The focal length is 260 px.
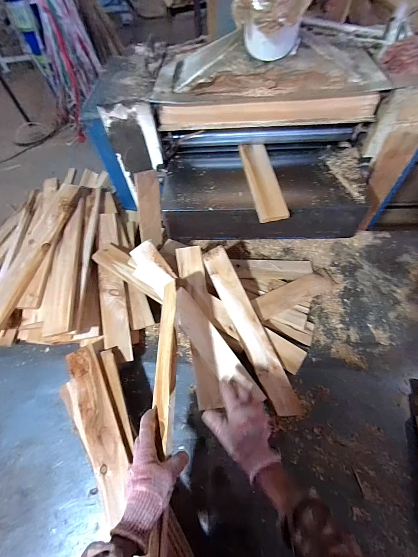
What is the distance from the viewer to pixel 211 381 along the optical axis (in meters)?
0.641

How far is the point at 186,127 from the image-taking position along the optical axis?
67.3 centimetres

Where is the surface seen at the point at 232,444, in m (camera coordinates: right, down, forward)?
(0.043, 0.299, 0.465)

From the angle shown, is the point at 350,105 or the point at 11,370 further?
the point at 11,370

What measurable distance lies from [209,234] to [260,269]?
20.3 centimetres

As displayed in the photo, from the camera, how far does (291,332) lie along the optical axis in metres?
0.715

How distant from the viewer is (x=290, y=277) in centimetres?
81.7

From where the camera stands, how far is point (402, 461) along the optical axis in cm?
56.0

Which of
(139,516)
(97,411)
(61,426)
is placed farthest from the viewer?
(61,426)

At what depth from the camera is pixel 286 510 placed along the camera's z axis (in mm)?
386

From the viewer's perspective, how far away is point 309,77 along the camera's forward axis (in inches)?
22.73

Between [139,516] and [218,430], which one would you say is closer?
[139,516]

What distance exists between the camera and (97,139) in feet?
2.300

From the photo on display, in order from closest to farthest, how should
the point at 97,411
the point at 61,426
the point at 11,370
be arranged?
the point at 97,411
the point at 61,426
the point at 11,370

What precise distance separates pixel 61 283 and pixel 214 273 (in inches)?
15.94

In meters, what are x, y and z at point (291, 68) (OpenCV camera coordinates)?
(0.185, -0.468, 0.575)

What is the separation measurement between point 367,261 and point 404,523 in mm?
646

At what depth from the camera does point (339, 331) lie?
73.2 centimetres

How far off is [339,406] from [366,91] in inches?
28.78

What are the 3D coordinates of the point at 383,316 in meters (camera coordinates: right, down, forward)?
(0.503, 0.109, 0.745)

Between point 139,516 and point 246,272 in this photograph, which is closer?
point 139,516

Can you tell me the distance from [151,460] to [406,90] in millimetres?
886

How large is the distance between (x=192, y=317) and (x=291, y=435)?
1.207 feet
